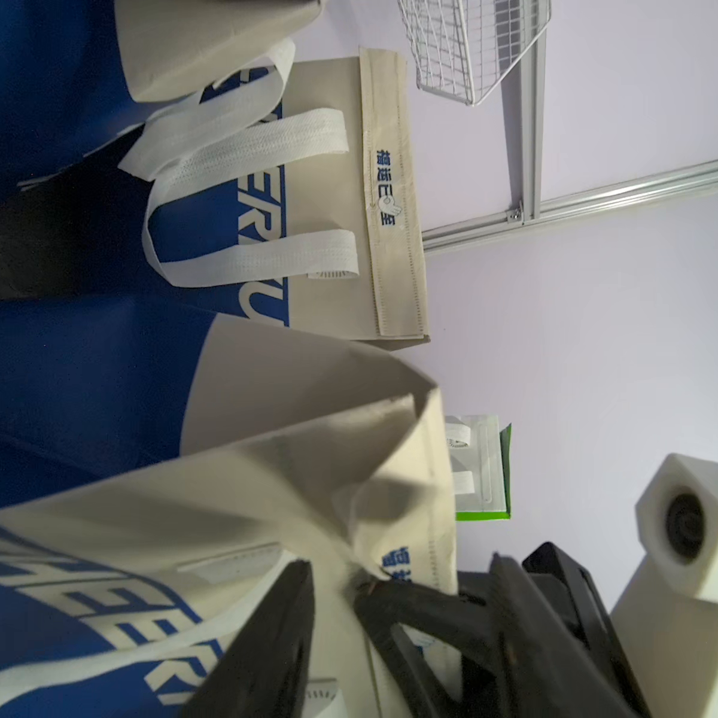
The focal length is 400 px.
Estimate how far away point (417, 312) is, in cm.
25.7
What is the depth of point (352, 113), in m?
0.272
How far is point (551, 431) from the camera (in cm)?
72.0
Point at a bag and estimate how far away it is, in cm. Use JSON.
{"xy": [251, 210], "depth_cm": 26.0}
